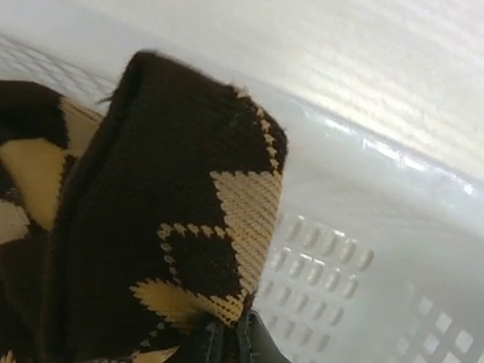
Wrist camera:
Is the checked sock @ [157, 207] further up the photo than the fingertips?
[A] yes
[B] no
[A] yes
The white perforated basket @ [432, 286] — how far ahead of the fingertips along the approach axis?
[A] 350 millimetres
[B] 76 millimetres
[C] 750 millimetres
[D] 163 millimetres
[B] 76 millimetres
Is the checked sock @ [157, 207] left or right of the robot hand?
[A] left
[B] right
[A] left
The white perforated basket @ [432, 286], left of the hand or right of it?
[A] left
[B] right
[B] right
